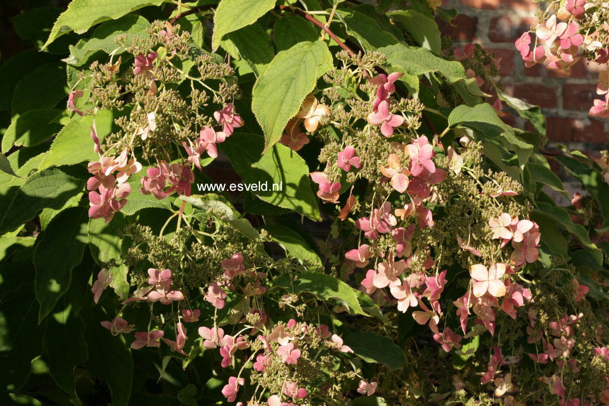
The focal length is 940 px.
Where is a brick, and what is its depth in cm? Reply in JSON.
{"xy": [535, 94], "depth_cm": 246.9}
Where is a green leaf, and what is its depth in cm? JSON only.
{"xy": [53, 263], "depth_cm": 136.6}
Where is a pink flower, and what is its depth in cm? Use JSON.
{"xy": [396, 173], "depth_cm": 126.0}
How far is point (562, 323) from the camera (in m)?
1.622
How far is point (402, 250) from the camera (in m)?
1.333
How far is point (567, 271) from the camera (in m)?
1.636
